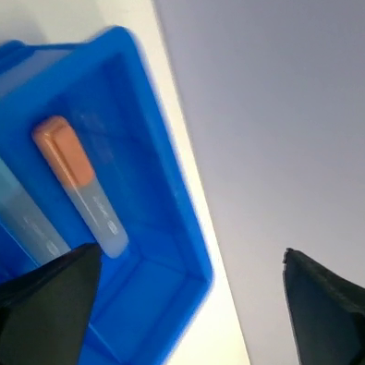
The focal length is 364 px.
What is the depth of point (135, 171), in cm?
22.2
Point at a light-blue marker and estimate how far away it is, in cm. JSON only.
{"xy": [12, 203], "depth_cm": 19.5}
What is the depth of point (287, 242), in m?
0.399
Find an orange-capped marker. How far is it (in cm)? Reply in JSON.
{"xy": [79, 184], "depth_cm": 23.6}
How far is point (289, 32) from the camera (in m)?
0.248
